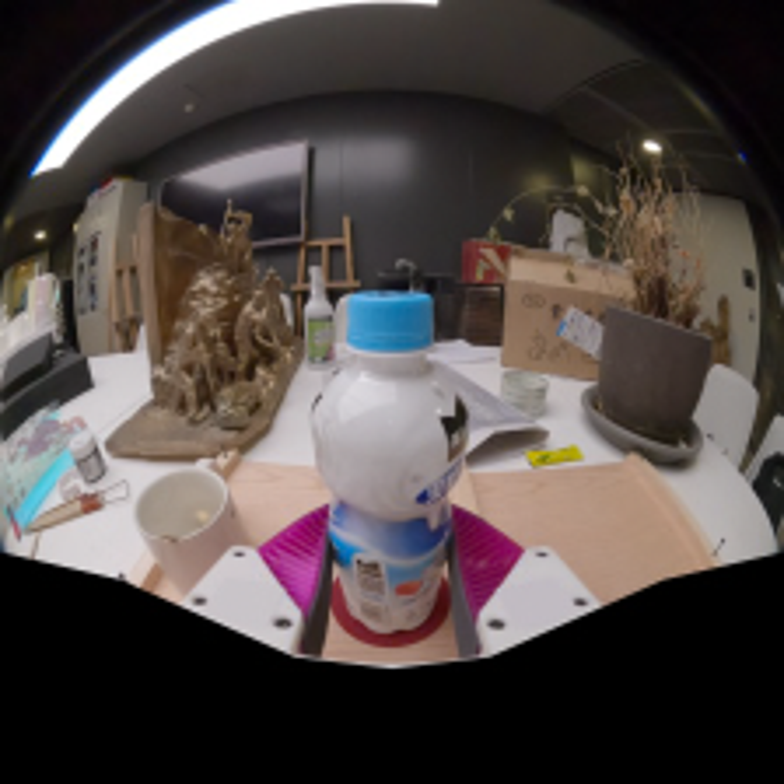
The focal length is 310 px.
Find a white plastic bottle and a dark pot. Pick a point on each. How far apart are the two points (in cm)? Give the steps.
White plastic bottle: pixel (390, 442), depth ≈ 8.9 cm
Dark pot: pixel (652, 372), depth ≈ 30.6 cm
Gap in the image plane ≈ 36.2 cm
Depth gap = 30.6 - 8.9 = 21.7 cm
Distance = sqrt(gap in the image plane^2 + depth gap^2) = sqrt(36.2^2 + 21.7^2) = 42.2 cm
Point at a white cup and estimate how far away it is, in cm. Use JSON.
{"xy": [187, 519], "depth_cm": 20.4}
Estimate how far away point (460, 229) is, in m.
2.093
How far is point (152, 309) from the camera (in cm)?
37.0
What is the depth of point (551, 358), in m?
0.665
